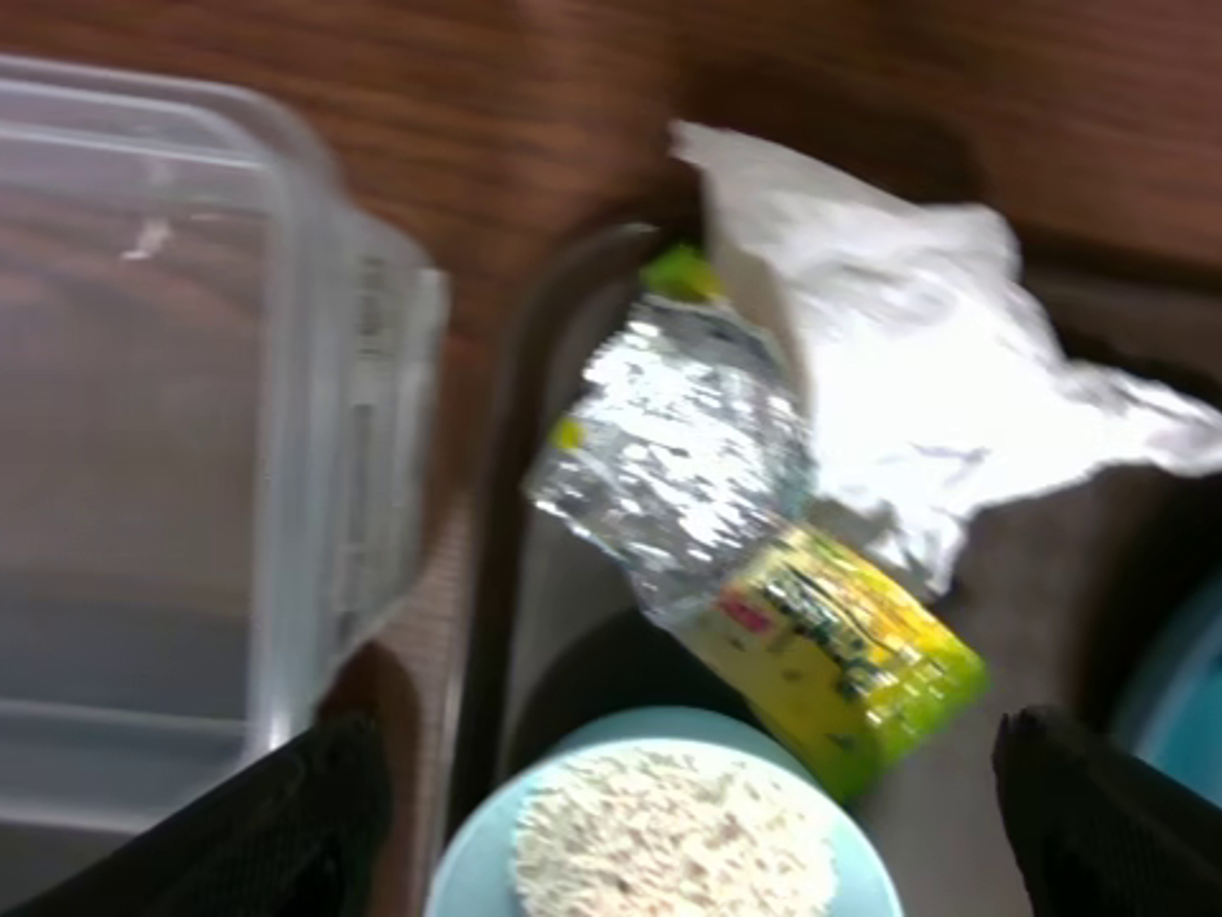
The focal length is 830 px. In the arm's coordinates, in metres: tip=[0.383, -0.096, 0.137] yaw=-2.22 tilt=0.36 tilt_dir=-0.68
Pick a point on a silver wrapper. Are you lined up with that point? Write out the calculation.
Silver wrapper: pixel (670, 469)
Going straight down, the gripper lands at: (679, 539)
Error right in the image ≈ -0.002 m
Error up in the image ≈ 0.020 m
Image right, in the arm's axes = (cos(yaw), sin(yaw)) = (cos(-2.22), sin(-2.22)) = (-0.605, -0.797)
Image up, in the arm's axes = (-sin(yaw), cos(yaw)) = (0.797, -0.605)
Move = error right × image right + error up × image up = -0.002 × (-0.605, -0.797) + 0.020 × (0.797, -0.605) = (0.017, -0.011) m
New position = tip + move = (0.383, -0.096) + (0.017, -0.011) = (0.400, -0.107) m
Distance to move = √(0.017² + (-0.011)²) = 0.02025 m
Lined up (within 0.02 m)? 0.02025 ≥ 0.02, so no
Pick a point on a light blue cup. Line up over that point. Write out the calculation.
Light blue cup: pixel (484, 841)
Going straight down, the gripper lands at: (679, 539)
Error right in the image ≈ -0.052 m
Error up in the image ≈ -0.080 m
Image right, in the arm's axes = (cos(yaw), sin(yaw)) = (cos(-2.22), sin(-2.22)) = (-0.605, -0.797)
Image up, in the arm's axes = (-sin(yaw), cos(yaw)) = (0.797, -0.605)
Move = error right × image right + error up × image up = -0.052 × (-0.605, -0.797) + (-0.080) × (0.797, -0.605) = (-0.032, 0.090) m
New position = tip + move = (0.383, -0.096) + (-0.032, 0.090) = (0.351, -0.006) m
Distance to move = √((-0.032)² + 0.090²) = 0.096 m
Lined up to begin with (within 0.02 m)? 0.096 ≥ 0.02, so no
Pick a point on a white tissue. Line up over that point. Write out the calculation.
White tissue: pixel (961, 419)
Going straight down, the gripper lands at: (679, 539)
Error right in the image ≈ 0.072 m
Error up in the image ≈ 0.034 m
Image right, in the arm's axes = (cos(yaw), sin(yaw)) = (cos(-2.22), sin(-2.22)) = (-0.605, -0.797)
Image up, in the arm's axes = (-sin(yaw), cos(yaw)) = (0.797, -0.605)
Move = error right × image right + error up × image up = 0.072 × (-0.605, -0.797) + 0.034 × (0.797, -0.605) = (-0.016, -0.078) m
New position = tip + move = (0.383, -0.096) + (-0.016, -0.078) = (0.367, -0.174) m
Distance to move = √((-0.016)² + (-0.078)²) = 0.080 m
Lined up to begin with (within 0.02 m)? 0.080 ≥ 0.02, so no
